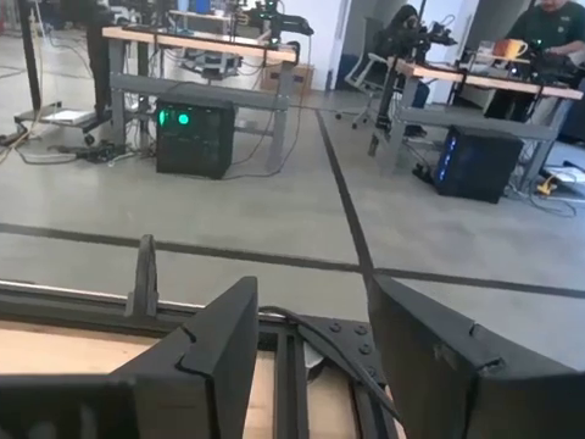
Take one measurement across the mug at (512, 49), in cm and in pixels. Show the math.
True size: about 23.3 cm
Endpoints: (494, 49), (527, 49)
Size in the image = 527 - 494 = 33 px
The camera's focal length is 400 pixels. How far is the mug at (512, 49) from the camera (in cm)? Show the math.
Distance = focal length * true size / size in the image = 400 * 23.3 / 33 = 282.4 cm
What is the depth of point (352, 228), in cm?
228.7
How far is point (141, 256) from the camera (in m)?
0.331
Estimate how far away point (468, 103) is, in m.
3.094
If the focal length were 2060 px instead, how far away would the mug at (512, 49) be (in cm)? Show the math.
Distance = focal length * true size / size in the image = 2060 * 23.3 / 33 = 1454.5 cm
